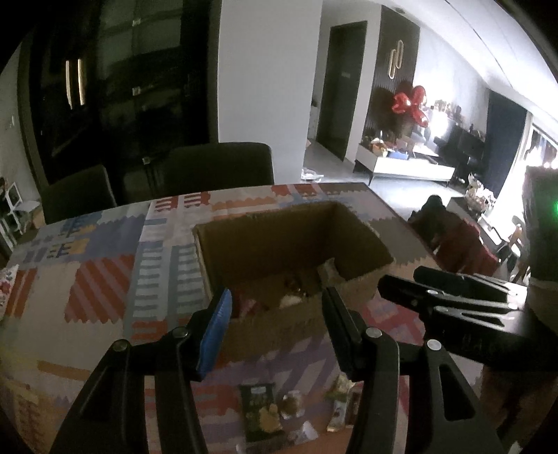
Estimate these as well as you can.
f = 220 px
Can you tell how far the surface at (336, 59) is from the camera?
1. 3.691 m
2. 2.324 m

2. 2.324 m

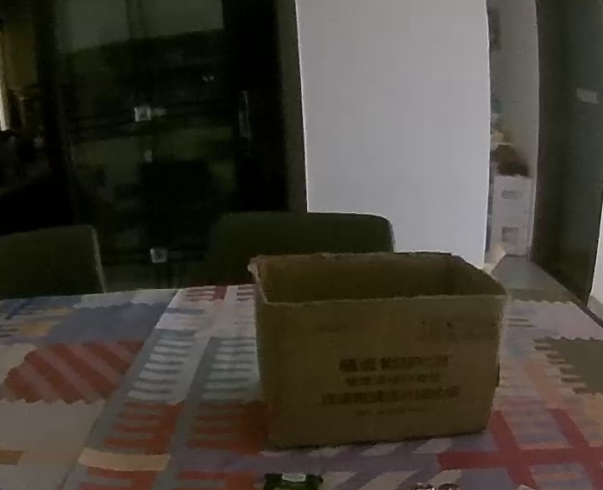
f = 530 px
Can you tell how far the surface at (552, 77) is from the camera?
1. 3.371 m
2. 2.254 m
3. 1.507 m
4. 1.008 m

1. 3.371 m

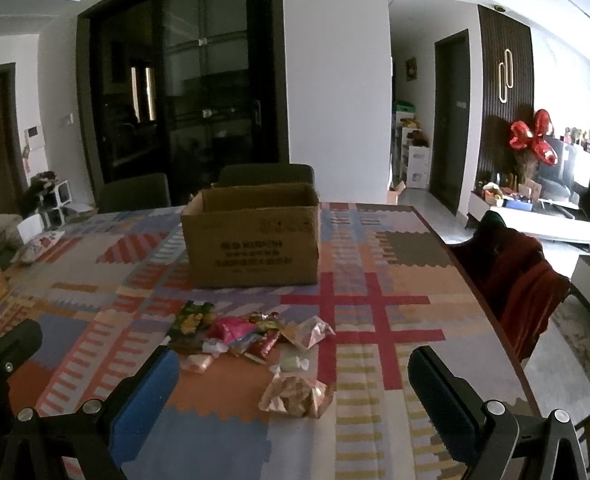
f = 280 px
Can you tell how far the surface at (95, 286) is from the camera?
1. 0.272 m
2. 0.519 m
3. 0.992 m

2. 0.519 m

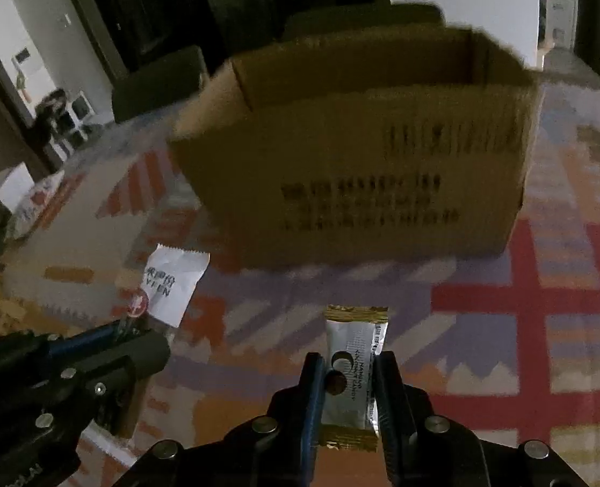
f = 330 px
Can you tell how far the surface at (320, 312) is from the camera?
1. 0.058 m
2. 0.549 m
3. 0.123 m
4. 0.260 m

4. 0.260 m

